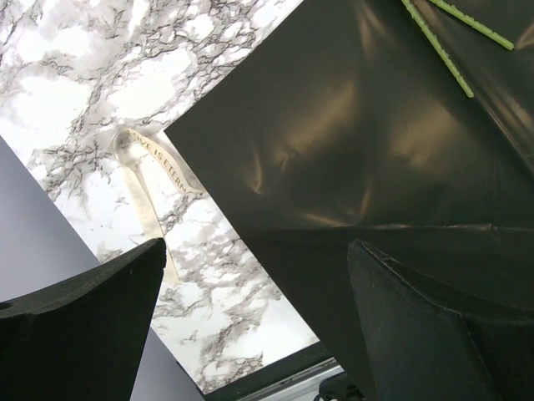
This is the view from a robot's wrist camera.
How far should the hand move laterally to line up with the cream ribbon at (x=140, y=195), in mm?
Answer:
149 mm left
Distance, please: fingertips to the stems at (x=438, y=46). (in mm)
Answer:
255 mm
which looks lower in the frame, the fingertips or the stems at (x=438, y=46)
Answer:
the fingertips
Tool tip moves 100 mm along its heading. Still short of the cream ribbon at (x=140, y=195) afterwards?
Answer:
yep
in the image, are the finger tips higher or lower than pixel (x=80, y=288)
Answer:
higher
